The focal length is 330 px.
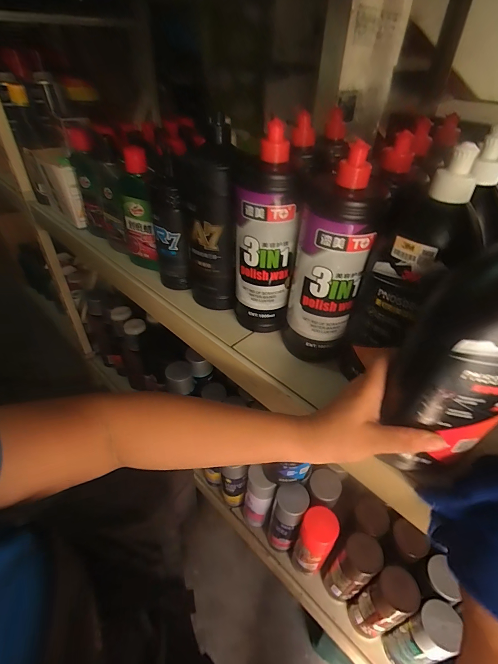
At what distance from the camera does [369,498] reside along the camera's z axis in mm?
620

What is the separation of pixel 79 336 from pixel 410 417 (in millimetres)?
1036

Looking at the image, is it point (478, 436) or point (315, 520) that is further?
point (315, 520)

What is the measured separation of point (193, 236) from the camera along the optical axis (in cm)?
43.9

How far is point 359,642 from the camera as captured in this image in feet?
2.052

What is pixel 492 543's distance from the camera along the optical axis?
0.236 m

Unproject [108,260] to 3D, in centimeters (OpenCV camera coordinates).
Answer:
(-25.0, -12.7, 59.1)

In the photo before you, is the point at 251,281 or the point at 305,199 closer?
the point at 305,199

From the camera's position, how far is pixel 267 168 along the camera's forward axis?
337 millimetres

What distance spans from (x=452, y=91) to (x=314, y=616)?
4.284 feet

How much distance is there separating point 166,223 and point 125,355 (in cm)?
51.9

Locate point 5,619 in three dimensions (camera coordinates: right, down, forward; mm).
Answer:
(-160, 188, 217)

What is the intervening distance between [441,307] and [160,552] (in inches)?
20.98

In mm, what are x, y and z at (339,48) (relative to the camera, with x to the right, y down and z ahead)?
(158, -496, 580)

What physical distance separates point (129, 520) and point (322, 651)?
531mm

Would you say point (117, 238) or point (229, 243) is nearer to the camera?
point (229, 243)

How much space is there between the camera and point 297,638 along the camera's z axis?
2.376ft

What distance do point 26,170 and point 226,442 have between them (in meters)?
0.760

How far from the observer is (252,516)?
0.714m

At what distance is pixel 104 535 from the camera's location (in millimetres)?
465

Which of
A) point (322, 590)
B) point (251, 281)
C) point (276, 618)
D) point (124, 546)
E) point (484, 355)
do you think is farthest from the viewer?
point (276, 618)

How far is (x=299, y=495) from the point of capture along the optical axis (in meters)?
0.637

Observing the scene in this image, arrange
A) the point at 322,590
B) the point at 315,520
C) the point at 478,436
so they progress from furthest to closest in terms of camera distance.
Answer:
1. the point at 322,590
2. the point at 315,520
3. the point at 478,436
